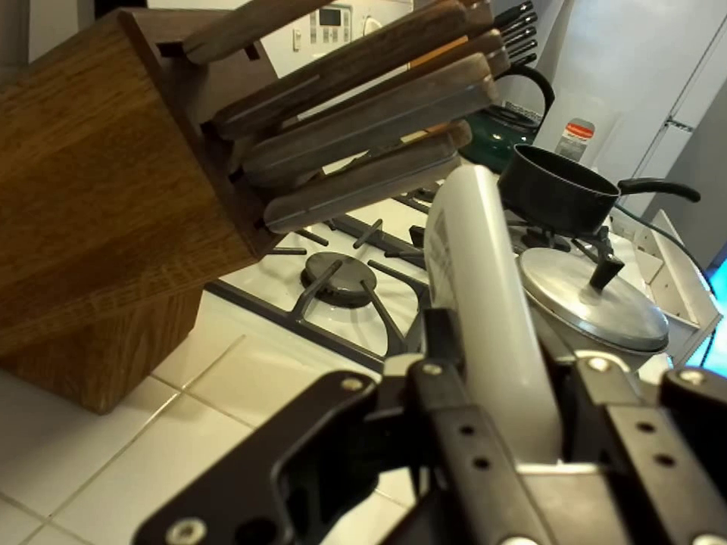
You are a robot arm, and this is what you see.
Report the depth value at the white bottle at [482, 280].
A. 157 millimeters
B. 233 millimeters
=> A.
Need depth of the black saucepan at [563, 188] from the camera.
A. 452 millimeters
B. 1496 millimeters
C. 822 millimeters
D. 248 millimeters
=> C.
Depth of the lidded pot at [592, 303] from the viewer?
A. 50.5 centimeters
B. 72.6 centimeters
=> A.
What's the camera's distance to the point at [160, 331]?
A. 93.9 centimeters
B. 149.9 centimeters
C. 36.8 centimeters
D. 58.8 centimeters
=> C.
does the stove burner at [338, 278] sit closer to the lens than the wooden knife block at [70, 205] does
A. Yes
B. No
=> B.
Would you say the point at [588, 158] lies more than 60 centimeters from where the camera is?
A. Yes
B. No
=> A.
